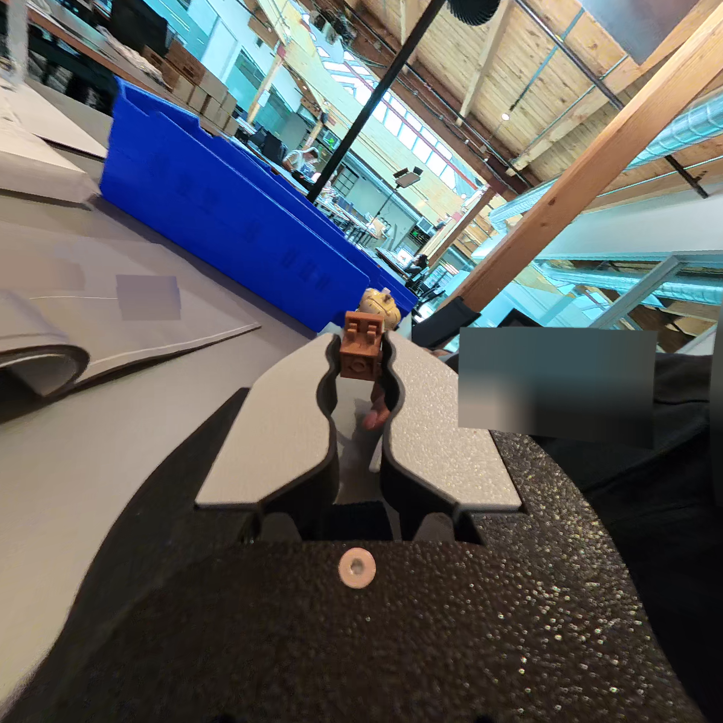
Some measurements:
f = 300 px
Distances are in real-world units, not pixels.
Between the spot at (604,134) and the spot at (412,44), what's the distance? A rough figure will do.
103cm

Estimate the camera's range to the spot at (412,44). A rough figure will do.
128cm

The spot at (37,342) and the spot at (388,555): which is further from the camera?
the spot at (37,342)

